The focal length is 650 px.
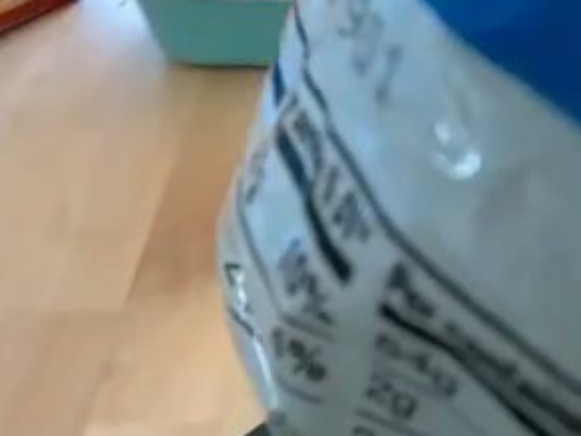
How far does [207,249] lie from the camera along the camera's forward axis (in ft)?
0.96

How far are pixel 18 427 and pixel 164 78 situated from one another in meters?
0.21

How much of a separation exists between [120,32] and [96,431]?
0.27m

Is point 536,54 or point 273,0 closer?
point 536,54

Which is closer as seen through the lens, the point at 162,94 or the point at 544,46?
the point at 544,46

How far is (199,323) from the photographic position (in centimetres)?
26.6

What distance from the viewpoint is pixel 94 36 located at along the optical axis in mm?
423

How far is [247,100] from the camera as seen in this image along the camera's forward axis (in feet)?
1.20

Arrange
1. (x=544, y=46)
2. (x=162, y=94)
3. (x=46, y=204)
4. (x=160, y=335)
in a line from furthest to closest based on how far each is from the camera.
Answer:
1. (x=162, y=94)
2. (x=46, y=204)
3. (x=160, y=335)
4. (x=544, y=46)

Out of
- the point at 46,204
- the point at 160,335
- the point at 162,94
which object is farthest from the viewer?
the point at 162,94

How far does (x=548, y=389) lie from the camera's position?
0.152ft

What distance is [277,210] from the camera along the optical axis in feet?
0.21

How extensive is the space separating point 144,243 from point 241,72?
13.2 cm

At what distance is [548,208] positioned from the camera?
0.04 meters

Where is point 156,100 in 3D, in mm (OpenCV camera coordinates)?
(-70, -64, 371)

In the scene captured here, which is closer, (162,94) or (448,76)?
(448,76)

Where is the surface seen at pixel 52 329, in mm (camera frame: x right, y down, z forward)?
(-91, 44, 272)

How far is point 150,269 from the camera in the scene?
0.29m

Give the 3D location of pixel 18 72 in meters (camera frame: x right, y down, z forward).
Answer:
(-0.151, -0.082, 0.401)

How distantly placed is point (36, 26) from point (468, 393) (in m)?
0.44

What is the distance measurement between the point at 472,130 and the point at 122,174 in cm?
29.9

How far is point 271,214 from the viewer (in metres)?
0.07
